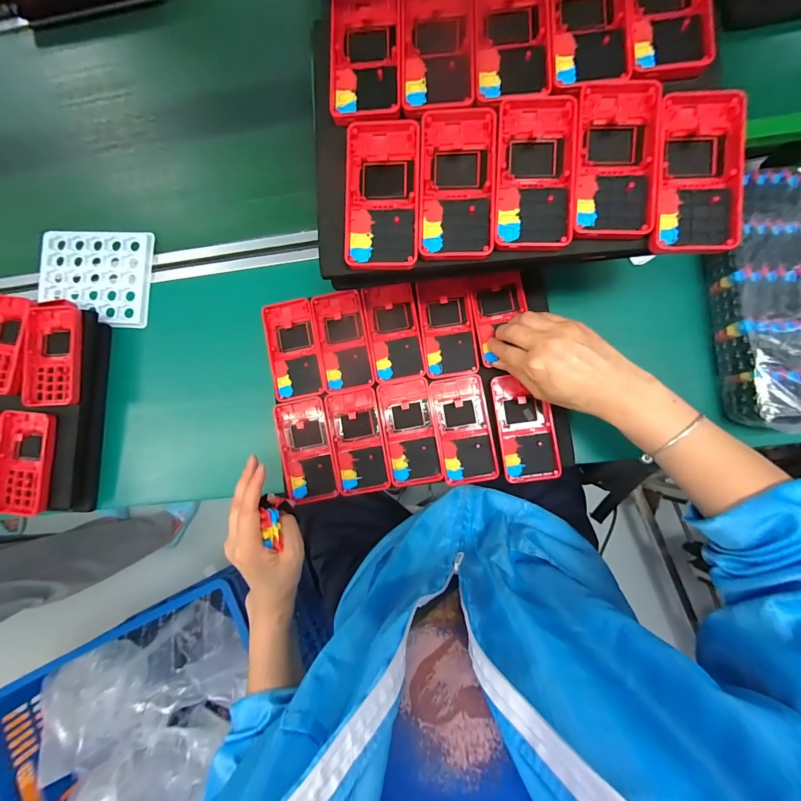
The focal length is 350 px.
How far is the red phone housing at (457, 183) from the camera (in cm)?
29.4
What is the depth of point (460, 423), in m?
0.396
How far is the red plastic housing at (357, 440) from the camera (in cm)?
41.2
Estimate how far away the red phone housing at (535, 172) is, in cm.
28.6
